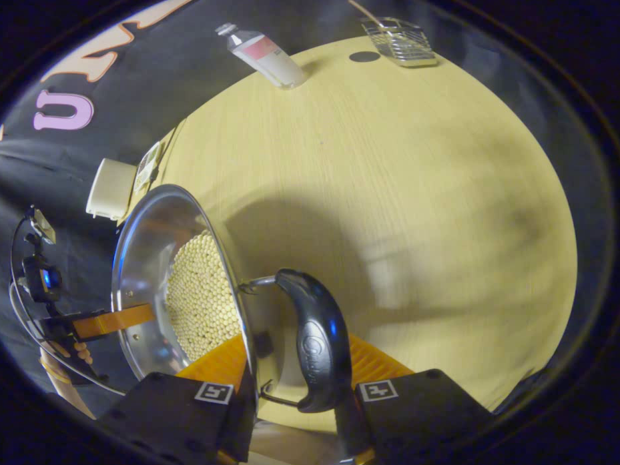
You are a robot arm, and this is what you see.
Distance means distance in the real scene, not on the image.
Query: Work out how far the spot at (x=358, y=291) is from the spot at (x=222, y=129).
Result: 40.0 centimetres
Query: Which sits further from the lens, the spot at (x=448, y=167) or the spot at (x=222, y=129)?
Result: the spot at (x=222, y=129)
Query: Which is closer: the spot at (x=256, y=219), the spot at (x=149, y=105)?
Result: the spot at (x=256, y=219)
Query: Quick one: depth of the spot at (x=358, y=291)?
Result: 19.2 centimetres
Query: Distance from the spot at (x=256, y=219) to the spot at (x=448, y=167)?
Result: 23.4 centimetres
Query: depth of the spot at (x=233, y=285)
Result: 10.6 centimetres
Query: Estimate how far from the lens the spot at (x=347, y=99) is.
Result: 23.8 centimetres
